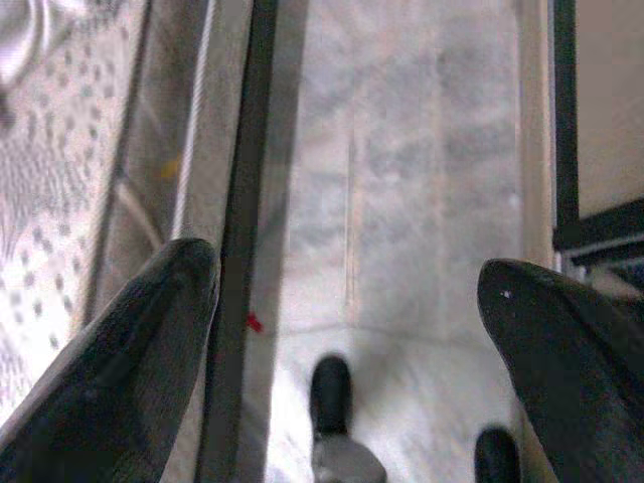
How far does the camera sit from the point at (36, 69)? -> 0.312 meters
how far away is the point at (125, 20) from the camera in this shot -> 0.321 meters
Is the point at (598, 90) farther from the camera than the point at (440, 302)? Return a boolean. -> False
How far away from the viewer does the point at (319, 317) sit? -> 0.688 meters
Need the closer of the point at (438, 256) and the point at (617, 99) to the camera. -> The point at (617, 99)
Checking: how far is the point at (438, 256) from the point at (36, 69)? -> 0.596 meters
